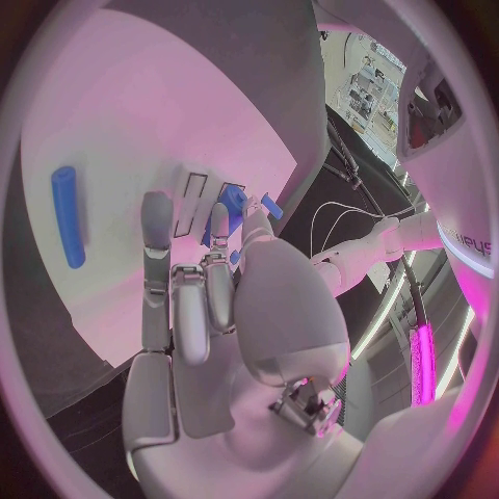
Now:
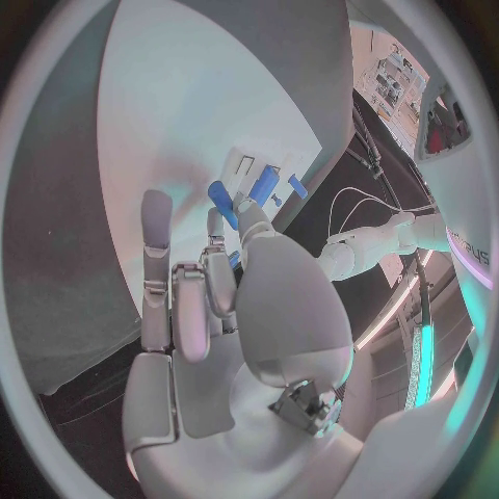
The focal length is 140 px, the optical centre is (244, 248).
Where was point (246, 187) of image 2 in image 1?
[205, 210]
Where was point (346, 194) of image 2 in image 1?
[326, 210]
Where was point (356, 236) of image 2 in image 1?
[340, 252]
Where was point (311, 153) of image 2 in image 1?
[285, 170]
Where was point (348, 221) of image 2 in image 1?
[330, 238]
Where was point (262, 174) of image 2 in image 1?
[222, 194]
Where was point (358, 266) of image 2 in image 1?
[345, 283]
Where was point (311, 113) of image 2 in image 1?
[280, 122]
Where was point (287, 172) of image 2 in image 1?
[258, 191]
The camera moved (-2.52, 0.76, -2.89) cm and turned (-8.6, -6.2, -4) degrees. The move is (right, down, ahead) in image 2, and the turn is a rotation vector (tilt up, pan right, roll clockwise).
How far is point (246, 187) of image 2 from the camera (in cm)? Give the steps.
Match in image 1: (205, 210)
Lens distortion: too large to triangulate
Estimated depth ≈ 15.7 cm
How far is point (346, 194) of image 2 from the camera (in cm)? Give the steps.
Match in image 1: (326, 210)
Lens distortion: too large to triangulate
Estimated depth ≈ 63.7 cm
